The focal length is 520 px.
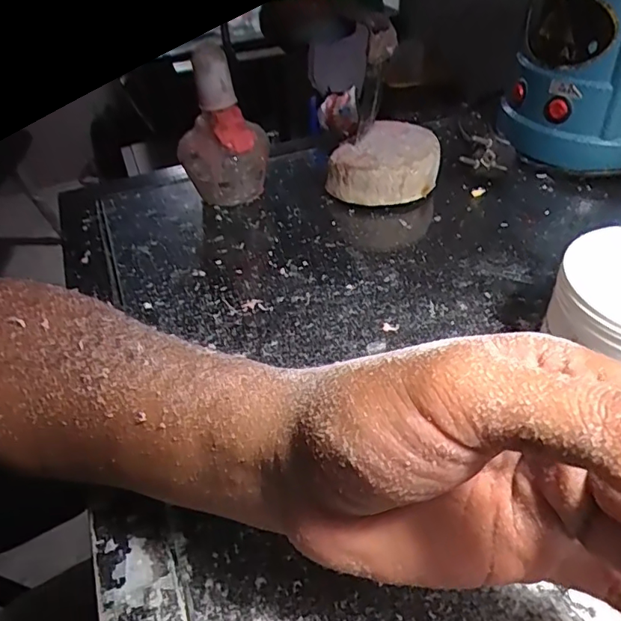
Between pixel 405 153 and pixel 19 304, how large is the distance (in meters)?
0.28

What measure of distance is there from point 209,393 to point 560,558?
0.12m

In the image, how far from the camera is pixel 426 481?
0.13m

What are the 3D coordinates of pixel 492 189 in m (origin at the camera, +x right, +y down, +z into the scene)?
(0.151, -0.100, 0.432)

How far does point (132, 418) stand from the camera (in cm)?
18.9

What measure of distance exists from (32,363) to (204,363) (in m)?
0.09

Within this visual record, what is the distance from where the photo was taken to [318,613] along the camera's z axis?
0.20 meters

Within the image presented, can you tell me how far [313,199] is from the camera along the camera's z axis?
438 mm

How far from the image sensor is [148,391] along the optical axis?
0.19 metres

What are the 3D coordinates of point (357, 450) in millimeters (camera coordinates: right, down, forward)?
(12, 35, 132)

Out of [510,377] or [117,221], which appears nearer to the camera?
[510,377]

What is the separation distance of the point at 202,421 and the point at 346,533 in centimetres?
5.8

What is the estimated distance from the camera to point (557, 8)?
395 millimetres

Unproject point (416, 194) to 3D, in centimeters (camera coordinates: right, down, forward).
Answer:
(8.4, -9.2, 41.7)

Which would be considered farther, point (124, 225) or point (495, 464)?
point (124, 225)

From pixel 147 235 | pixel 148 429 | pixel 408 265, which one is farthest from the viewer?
pixel 147 235

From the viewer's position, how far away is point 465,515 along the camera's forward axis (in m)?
0.16

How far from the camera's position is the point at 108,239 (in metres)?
0.42

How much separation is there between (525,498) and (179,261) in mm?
296

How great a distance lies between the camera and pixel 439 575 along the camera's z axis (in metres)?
0.16

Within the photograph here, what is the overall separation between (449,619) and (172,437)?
0.13 metres

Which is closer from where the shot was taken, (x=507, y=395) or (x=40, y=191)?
(x=507, y=395)

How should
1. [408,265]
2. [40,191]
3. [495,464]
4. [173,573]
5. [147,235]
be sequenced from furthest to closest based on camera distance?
[40,191]
[147,235]
[408,265]
[173,573]
[495,464]
